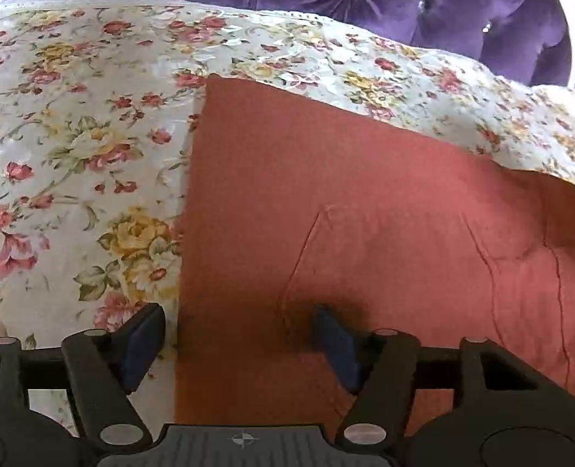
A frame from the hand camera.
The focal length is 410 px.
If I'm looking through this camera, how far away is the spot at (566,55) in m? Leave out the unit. 0.464
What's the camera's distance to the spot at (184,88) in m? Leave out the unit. 0.257
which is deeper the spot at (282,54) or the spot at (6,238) spot at (282,54)
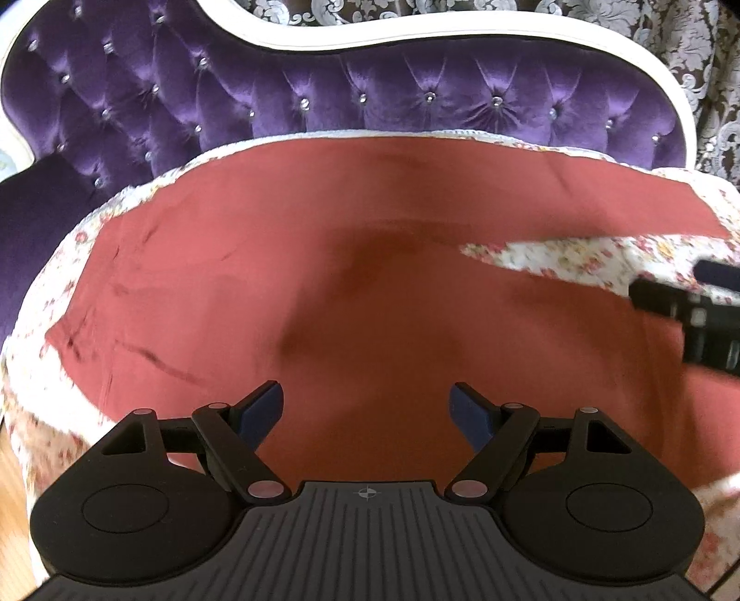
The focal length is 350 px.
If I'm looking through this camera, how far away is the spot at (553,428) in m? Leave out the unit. 0.084
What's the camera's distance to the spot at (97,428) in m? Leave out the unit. 0.232
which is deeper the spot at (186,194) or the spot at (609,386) spot at (186,194)
